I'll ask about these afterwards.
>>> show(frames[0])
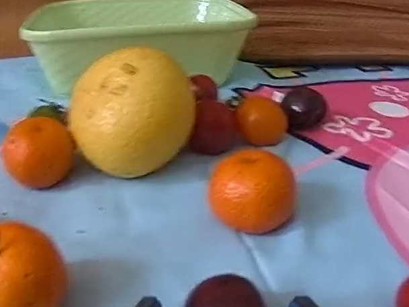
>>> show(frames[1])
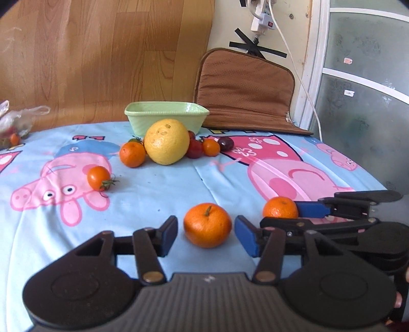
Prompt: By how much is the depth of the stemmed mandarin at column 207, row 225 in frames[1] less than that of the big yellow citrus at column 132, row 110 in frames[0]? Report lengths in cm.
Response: 8.5 centimeters.

